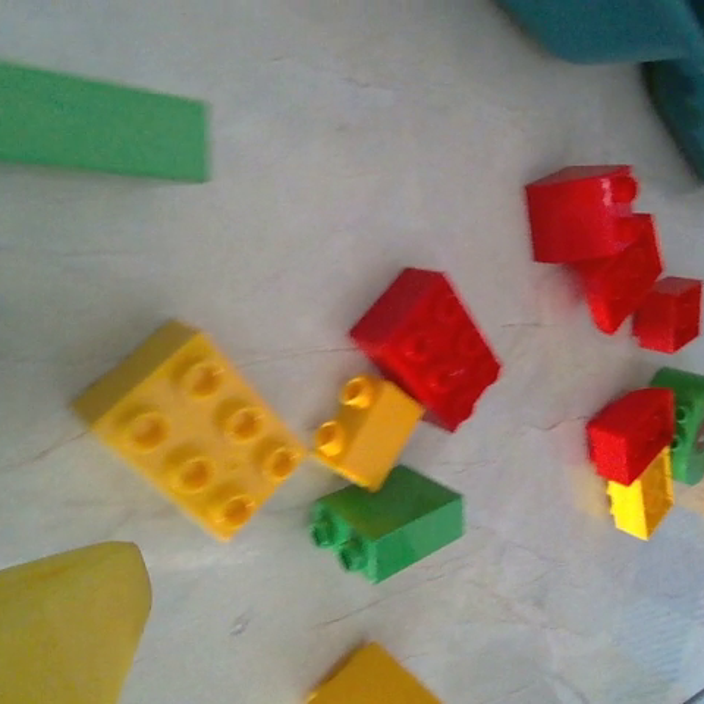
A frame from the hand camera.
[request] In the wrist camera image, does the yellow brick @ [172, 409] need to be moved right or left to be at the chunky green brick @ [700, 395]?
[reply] right
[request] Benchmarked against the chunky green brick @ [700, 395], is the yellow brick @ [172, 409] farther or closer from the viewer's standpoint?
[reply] closer
